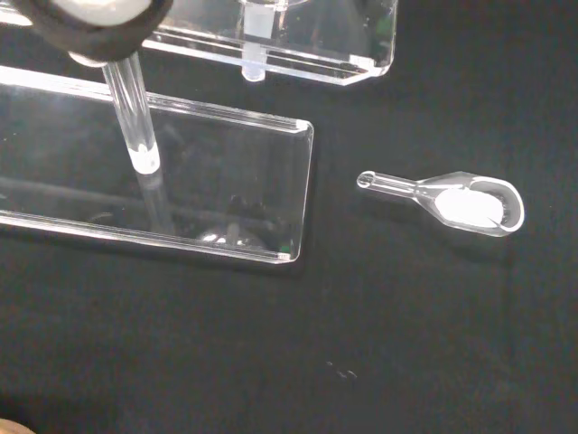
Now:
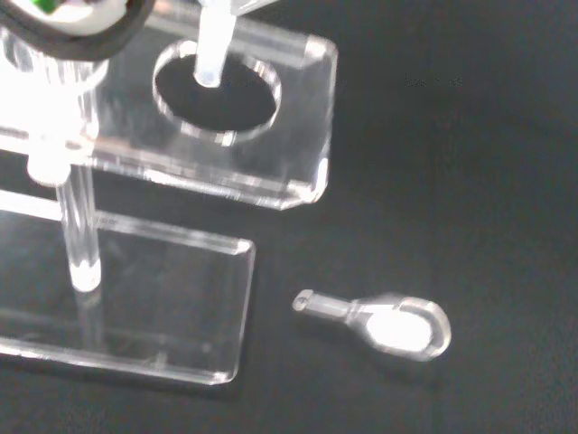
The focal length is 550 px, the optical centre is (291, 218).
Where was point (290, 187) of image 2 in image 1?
[351, 63]
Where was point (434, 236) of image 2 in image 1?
[513, 105]
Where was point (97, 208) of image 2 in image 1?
[147, 89]
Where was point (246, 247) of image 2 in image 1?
[304, 127]
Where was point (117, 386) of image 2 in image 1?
[185, 265]
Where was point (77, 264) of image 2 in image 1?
[134, 146]
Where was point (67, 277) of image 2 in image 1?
[127, 158]
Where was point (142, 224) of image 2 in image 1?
[196, 105]
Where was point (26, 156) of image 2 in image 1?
hidden
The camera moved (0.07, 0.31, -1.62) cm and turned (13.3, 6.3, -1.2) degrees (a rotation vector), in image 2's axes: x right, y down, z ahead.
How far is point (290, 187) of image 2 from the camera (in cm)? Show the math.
Match in image 1: (351, 63)
Lens distortion: small
Corrected for the turn = (351, 63) rotated by (-13.3, -6.3, 1.2) degrees = (291, 196)
Disparity in y = 196 - 187 = 9 px, too small to triangulate
Estimated depth ≈ 18.6 cm
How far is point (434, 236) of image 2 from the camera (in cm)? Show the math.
Match in image 1: (513, 105)
Lens distortion: small
Corrected for the turn = (513, 105) rotated by (-13.3, -6.3, 1.2) degrees = (443, 240)
Disparity in x = 443 - 434 = 9 px, too small to triangulate
Estimated depth ≈ 43.0 cm
